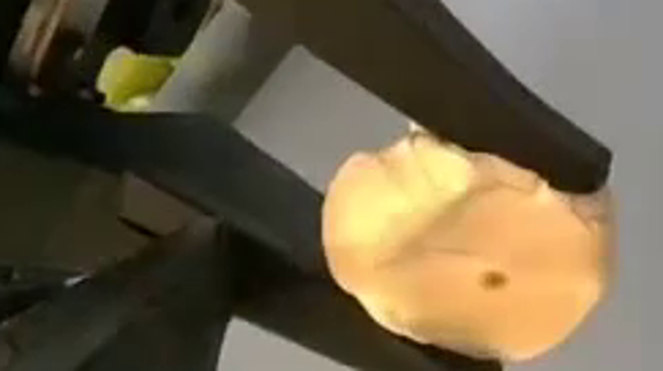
<question>For a two-finger grasp, how wide is the off-white garlic bulb?</question>
<answer>The off-white garlic bulb: about 2.2 cm.</answer>
<question>What does the off-white garlic bulb measure lengthwise?</question>
<answer>Around 3.2 cm, longest side.</answer>
<question>distance from camera to the off-white garlic bulb?</question>
<answer>9.2 cm, roughly.</answer>
